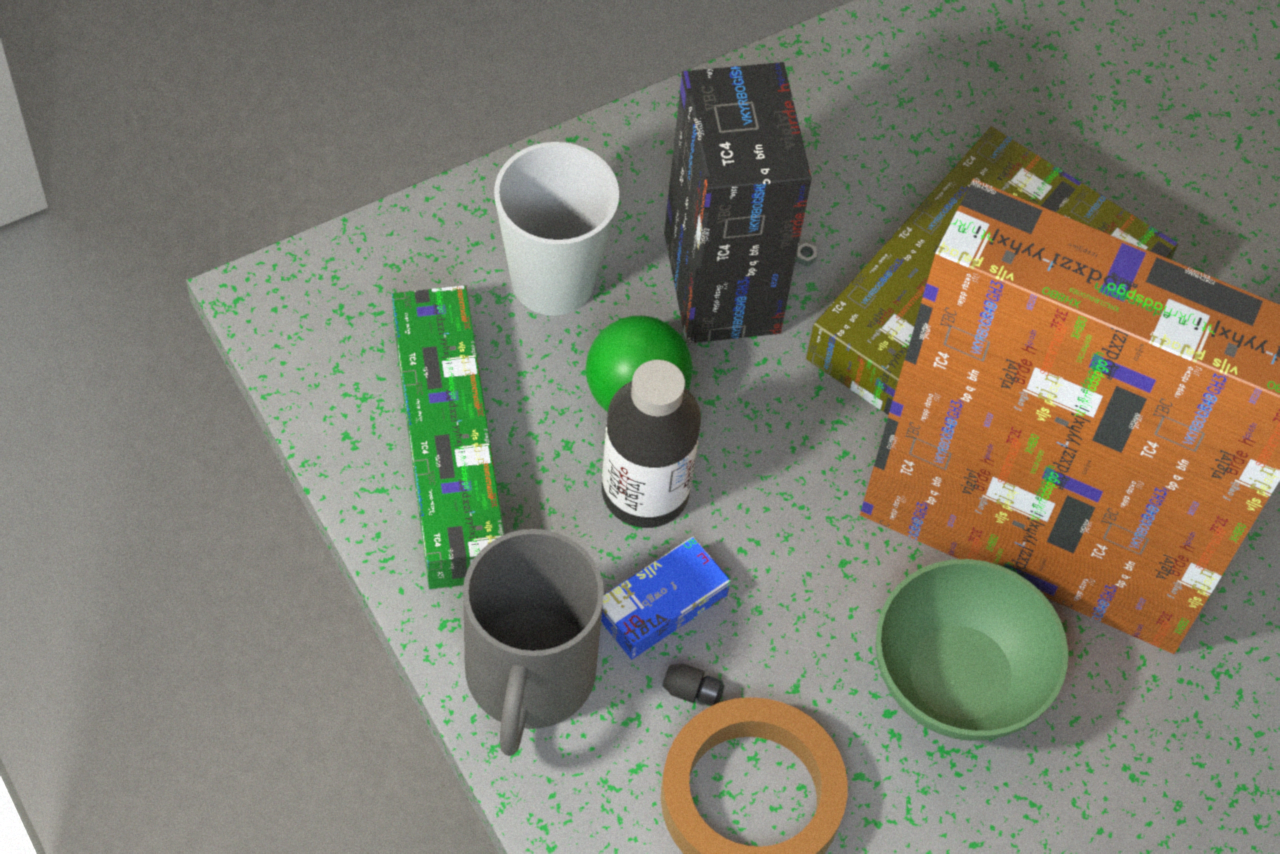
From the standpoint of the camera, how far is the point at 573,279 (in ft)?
4.862

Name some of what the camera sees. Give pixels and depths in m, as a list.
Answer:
- bottle [650, 447]: 1.371 m
- plug [692, 684]: 1.380 m

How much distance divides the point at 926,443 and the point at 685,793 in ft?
0.799

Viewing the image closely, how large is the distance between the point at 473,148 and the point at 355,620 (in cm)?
60.7

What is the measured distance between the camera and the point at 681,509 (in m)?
1.453

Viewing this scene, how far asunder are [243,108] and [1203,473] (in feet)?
5.541

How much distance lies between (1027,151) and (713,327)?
0.245 m

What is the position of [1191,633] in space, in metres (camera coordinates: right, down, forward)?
(0.335, 0.126, 1.436)

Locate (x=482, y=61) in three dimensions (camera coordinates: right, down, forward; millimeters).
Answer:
(-185, -429, 2772)

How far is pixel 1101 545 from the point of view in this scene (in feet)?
4.479

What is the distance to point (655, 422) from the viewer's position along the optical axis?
4.468ft

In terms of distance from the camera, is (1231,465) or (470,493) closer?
(1231,465)

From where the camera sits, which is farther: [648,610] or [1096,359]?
[648,610]

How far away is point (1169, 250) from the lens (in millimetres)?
1523

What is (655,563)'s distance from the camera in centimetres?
141.4

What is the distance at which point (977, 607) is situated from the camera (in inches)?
55.98

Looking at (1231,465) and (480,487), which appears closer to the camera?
(1231,465)

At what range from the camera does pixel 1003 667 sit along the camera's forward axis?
1.413 m
